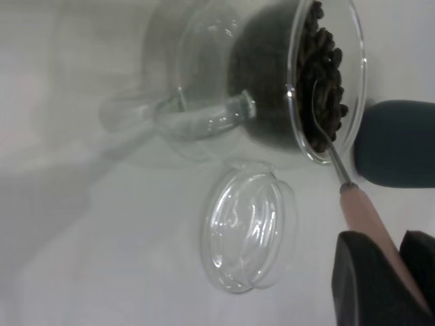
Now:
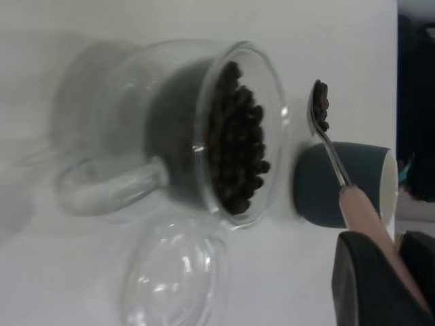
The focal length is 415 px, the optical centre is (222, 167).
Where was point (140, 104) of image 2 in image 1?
[219, 50]
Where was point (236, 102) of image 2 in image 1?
[316, 44]
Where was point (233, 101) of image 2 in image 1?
[314, 42]
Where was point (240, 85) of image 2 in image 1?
[319, 27]
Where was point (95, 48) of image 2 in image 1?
out of view
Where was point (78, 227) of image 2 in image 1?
[164, 165]
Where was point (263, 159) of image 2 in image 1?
[341, 102]
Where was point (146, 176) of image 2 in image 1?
[236, 110]
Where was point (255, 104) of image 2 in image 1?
[334, 47]
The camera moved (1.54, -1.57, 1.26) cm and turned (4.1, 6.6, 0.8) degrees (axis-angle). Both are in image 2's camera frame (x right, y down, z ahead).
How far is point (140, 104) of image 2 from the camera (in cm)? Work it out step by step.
Same point in image 1: (219, 50)
Lens distortion: small
With the camera's turn undone = (219, 50) rotated by (-4.1, -6.6, -0.8) degrees = (170, 81)
Parallax in x = 170 - 140 = 30 px
Pixels from centre = 170 - 222 = -52 px
Depth = (focal length · move right - pixels from centre · move ahead) / parallax = (415 · 1.54 - (-52) · 1.26) / 30 = (639.1 - (-65.52)) / 30 = 704.62 / 30 = 23.5 cm
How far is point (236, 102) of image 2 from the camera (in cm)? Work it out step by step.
Same point in image 1: (316, 44)
Lens distortion: small
With the camera's turn undone = (316, 44) rotated by (-4.1, -6.6, -0.8) degrees = (264, 77)
Parallax in x = 264 - 236 = 28 px
Pixels from centre = 264 - 222 = 42 px
Depth = (focal length · move right - pixels from centre · move ahead) / parallax = (415 · 1.54 - 42 · 1.26) / 28 = (639.1 - 52.92) / 28 = 586.18 / 28 = 20.9 cm
